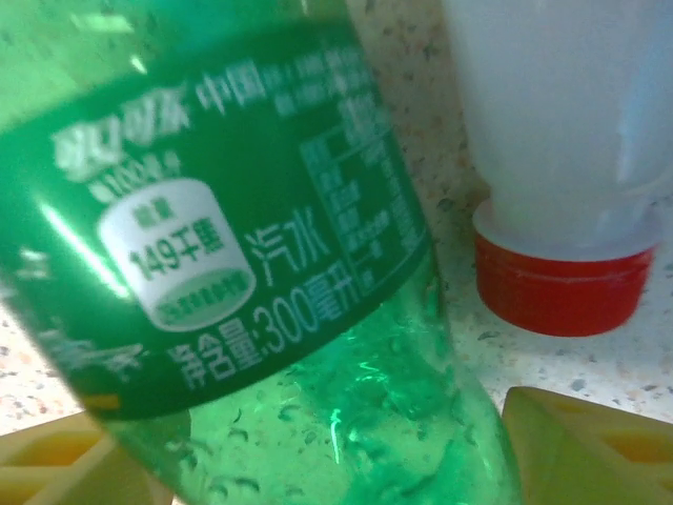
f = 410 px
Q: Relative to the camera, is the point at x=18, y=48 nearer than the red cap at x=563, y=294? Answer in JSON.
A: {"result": false}
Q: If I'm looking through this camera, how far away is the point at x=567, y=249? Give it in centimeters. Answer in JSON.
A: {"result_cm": 7}
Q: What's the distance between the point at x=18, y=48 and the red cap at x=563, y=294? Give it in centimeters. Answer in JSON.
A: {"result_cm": 12}
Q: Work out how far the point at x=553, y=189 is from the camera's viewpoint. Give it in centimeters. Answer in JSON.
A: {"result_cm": 6}
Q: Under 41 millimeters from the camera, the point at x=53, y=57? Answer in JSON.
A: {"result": false}
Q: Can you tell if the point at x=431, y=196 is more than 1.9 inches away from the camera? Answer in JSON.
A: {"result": true}
